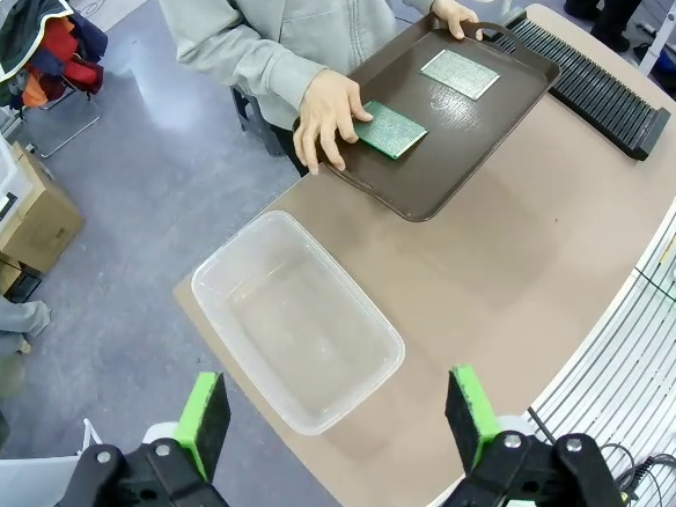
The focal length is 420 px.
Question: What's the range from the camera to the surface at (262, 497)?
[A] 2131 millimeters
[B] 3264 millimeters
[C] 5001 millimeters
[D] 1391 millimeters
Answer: D

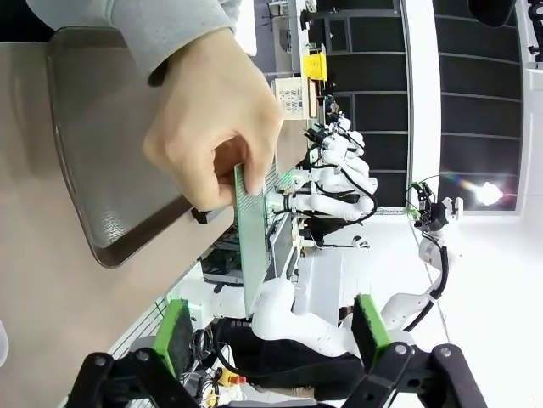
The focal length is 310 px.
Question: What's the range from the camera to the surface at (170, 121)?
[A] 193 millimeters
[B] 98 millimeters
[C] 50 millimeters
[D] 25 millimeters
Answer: A

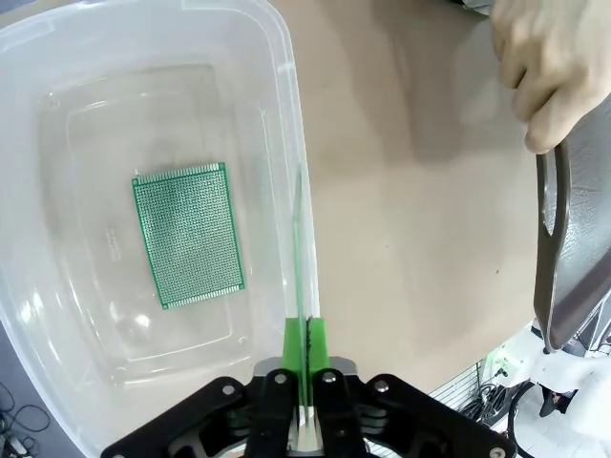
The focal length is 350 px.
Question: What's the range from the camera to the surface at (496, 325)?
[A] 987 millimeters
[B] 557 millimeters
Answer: B

